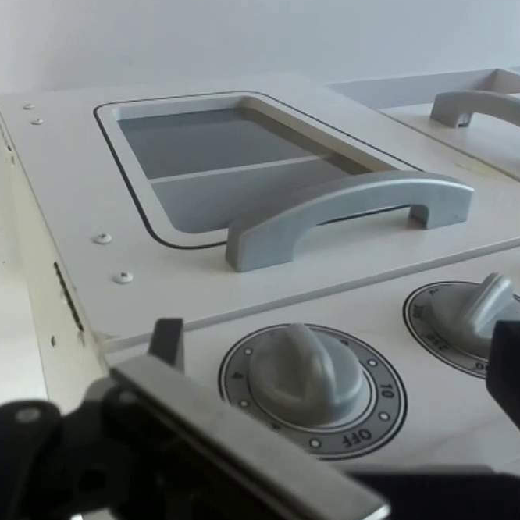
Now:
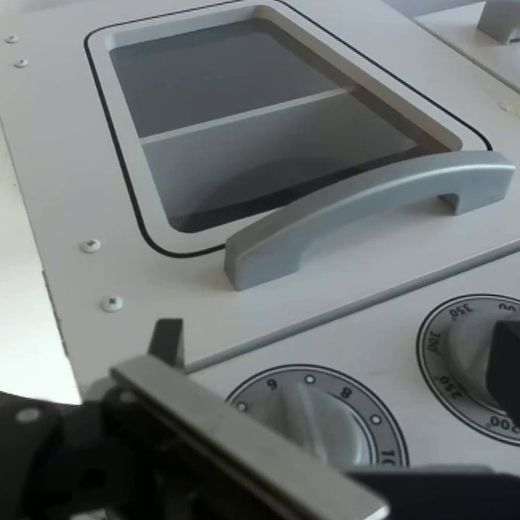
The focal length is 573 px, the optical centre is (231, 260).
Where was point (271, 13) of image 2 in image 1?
[255, 102]
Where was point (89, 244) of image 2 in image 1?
[101, 237]
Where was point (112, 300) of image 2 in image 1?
[123, 274]
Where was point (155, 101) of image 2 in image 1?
[159, 157]
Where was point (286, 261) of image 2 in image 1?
[283, 248]
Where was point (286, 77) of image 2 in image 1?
[270, 147]
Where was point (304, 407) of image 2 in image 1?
[308, 335]
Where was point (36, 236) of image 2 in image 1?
[51, 232]
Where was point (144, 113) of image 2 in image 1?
[149, 164]
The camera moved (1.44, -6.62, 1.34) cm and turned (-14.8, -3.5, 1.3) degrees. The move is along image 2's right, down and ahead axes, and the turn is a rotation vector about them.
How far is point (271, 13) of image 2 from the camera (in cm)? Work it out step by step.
Same point in image 1: (255, 102)
Lens distortion: small
Corrected for the turn = (255, 102) rotated by (14.8, 3.5, -1.3) degrees = (289, -76)
Shift in y = -76 - 13 = -89 px
Pixels from centre = -76 - 260 = -336 px
Depth = (focal length * move down - pixels from centre * move ahead) / shift = (573 * (-6.62) - (-336) * 1.34) / (-89) = (-3793.26 - (-450.24)) / (-89) = -3343.02 / (-89) = 37.6 cm
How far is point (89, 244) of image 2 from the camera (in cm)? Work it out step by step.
Same point in image 1: (101, 237)
Lens distortion: small
Corrected for the turn = (101, 237) rotated by (14.8, 3.5, -1.3) degrees = (130, 88)
Shift in y = 88 - 244 = -156 px
Pixels from centre = 88 - 260 = -172 px
Depth = (focal length * move down - pixels from centre * move ahead) / shift = (573 * (-6.62) - (-172) * 1.34) / (-156) = (-3793.26 - (-230.48)) / (-156) = -3562.78 / (-156) = 22.8 cm
